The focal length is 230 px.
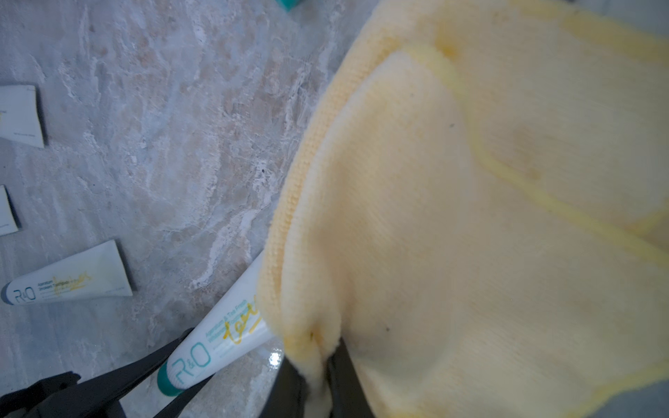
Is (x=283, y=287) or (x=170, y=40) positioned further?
(x=170, y=40)

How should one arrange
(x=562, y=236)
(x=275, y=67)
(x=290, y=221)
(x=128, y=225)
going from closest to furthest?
(x=290, y=221)
(x=562, y=236)
(x=275, y=67)
(x=128, y=225)

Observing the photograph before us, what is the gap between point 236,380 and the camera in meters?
0.196

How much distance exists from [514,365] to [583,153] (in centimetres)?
9.1

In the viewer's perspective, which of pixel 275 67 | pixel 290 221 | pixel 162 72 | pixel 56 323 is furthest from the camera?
pixel 56 323

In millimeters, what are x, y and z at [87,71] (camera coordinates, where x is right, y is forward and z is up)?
(-184, 183, 101)

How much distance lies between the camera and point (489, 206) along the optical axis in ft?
0.336

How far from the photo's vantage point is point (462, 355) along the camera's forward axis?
112 mm

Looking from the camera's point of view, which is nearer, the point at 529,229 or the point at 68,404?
the point at 529,229

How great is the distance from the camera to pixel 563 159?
95mm

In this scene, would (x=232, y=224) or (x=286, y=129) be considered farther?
(x=232, y=224)

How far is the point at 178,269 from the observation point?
19.2cm

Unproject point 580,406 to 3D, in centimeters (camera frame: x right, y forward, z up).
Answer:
(11.6, 10.5, -8.2)

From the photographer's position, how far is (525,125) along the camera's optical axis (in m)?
0.096

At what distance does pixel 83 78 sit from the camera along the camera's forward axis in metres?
0.186

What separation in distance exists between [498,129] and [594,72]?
36 millimetres

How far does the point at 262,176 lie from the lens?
15.0 centimetres

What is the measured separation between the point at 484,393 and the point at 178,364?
0.608ft

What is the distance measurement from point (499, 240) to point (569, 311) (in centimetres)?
4.2

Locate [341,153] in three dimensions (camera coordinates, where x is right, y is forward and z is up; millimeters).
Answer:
(6, 75, 17)

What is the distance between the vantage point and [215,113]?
152 mm

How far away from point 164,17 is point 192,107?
54 millimetres

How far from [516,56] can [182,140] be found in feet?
0.623
